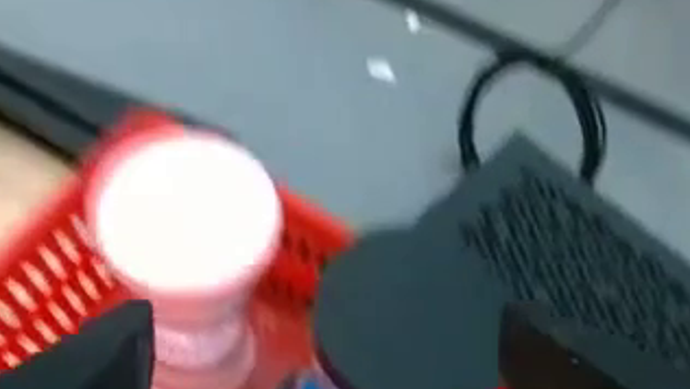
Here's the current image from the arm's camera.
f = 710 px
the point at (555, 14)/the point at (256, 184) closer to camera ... the point at (256, 184)
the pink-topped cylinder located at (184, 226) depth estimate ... 16.3 cm
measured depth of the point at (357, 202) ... 114.9 cm
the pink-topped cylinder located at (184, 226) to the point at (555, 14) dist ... 144.2 cm
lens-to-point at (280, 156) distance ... 117.5 cm
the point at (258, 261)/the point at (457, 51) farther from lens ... the point at (457, 51)
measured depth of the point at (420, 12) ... 140.7 cm
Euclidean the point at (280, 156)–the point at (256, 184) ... 100.6 cm
